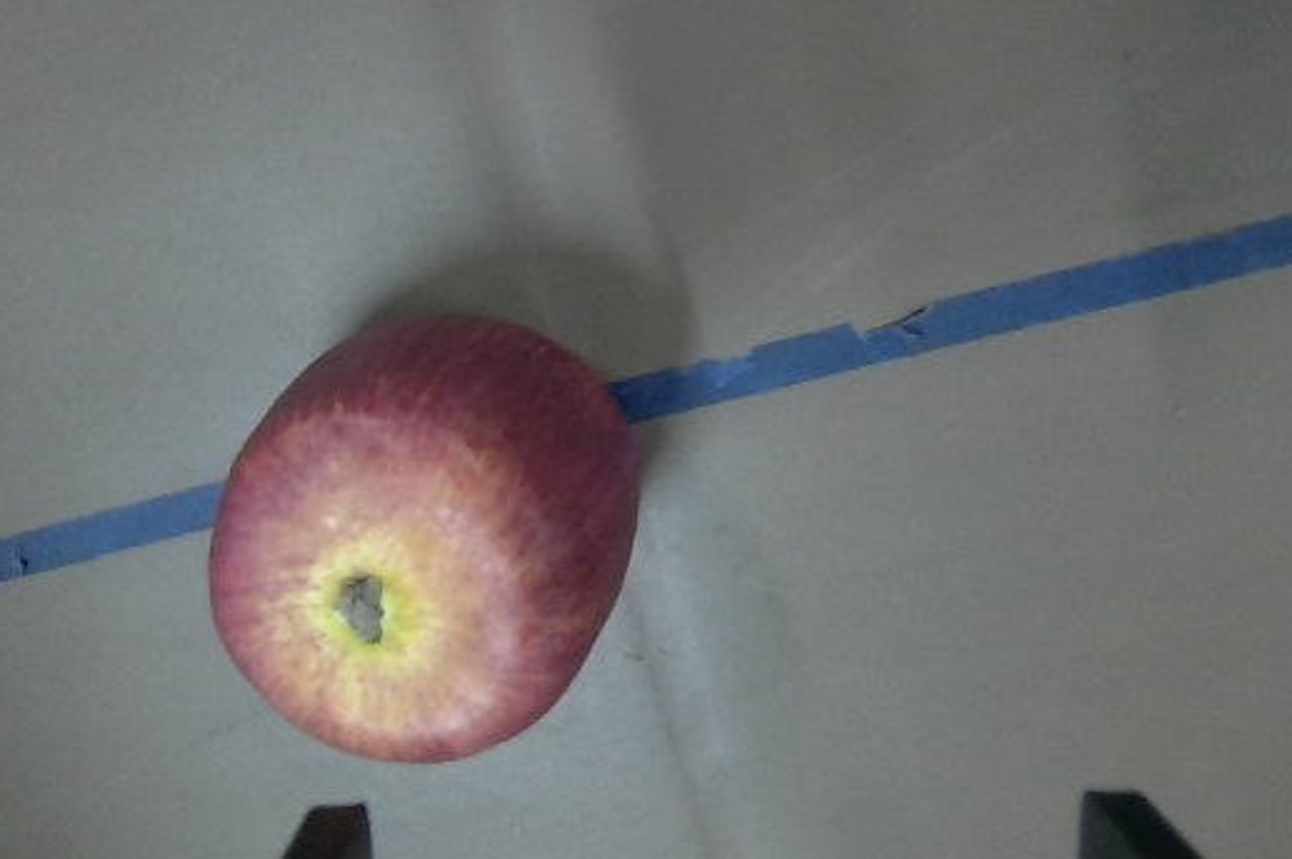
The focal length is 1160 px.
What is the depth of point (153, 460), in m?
0.25
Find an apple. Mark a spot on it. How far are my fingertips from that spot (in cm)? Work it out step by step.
Where the fingertips would meet: pixel (718, 827), depth ≈ 16.0 cm
Apple: pixel (431, 508), depth ≈ 19.4 cm
Forward = object depth - fingertip depth = 19.4 - 16.0 = 3.4 cm
Right of the fingertips ≈ -4.6 cm
Down from the fingertips ≈ -4.1 cm
Straight-line distance = √(forward² + right² + down²) = √(3.4² + (-4.6)² + (-4.1)²) = 7.0 cm
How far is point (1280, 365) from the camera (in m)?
0.23
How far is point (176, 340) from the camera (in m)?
0.24
